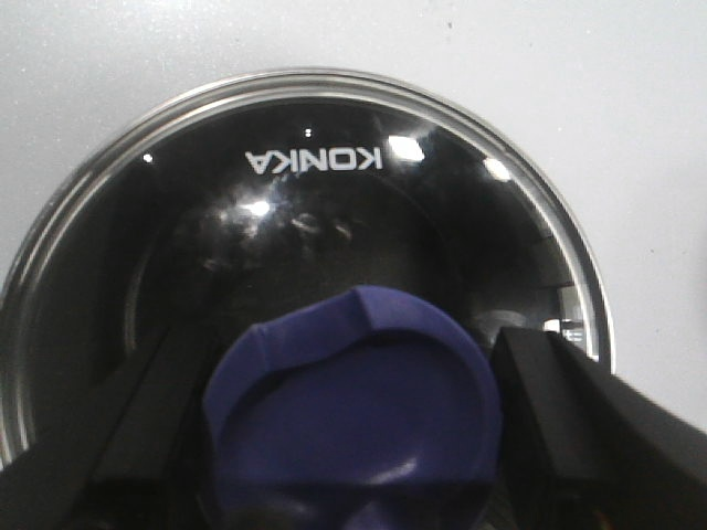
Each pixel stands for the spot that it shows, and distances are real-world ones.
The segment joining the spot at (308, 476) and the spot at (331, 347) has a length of 23 millimeters.
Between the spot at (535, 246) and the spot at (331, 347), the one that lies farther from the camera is the spot at (535, 246).
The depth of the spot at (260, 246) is 142 millimeters.
